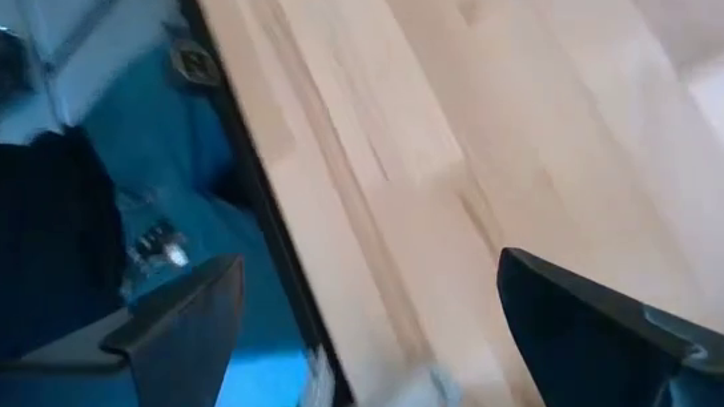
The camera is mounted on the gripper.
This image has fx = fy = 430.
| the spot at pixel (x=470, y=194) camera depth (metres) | 0.35 |
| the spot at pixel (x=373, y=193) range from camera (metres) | 0.39 |
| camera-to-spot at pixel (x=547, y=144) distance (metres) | 0.32 |
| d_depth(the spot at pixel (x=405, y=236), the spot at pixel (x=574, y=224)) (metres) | 0.06 |
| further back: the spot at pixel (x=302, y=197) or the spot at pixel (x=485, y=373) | spot at pixel (x=302, y=197) |
